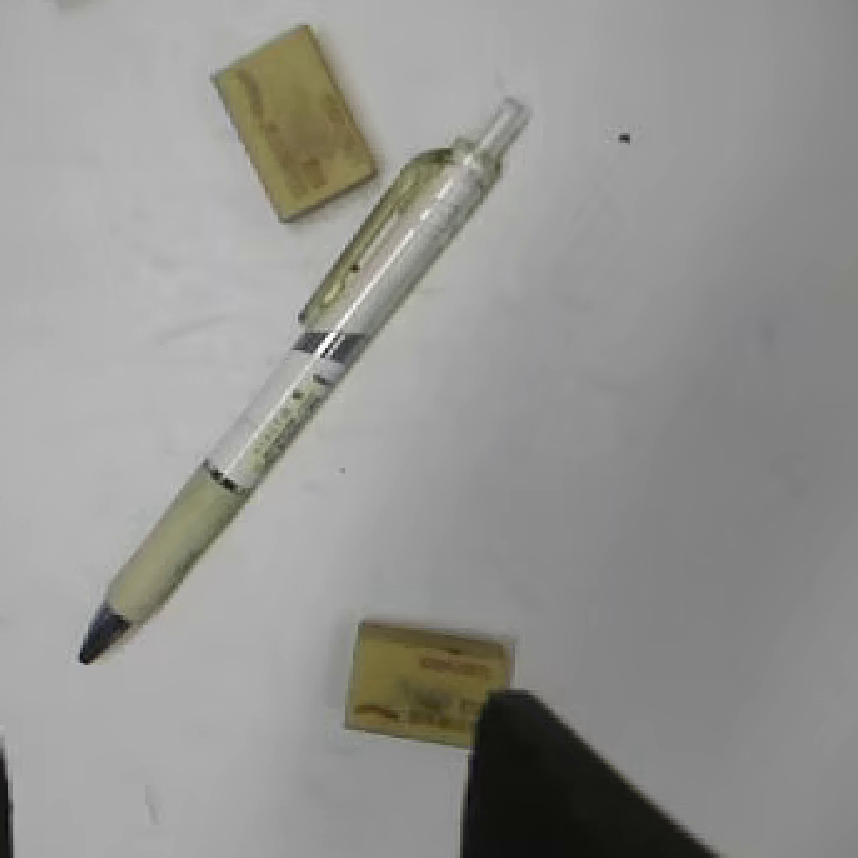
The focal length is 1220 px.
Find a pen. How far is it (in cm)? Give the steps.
Location: (441, 186)
Opposite edges: (80, 657), (510, 98)
Span in pixels = √((510 - 80)² + (657 - 98)²) = 705 px
Physical span ≈ 14.6 cm
Depth = focal length · physical span / span in pixels = 1220 · 14.6 / 705 = 25.3 cm
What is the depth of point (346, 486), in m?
0.259
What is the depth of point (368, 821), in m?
0.276
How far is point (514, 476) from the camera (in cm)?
25.5
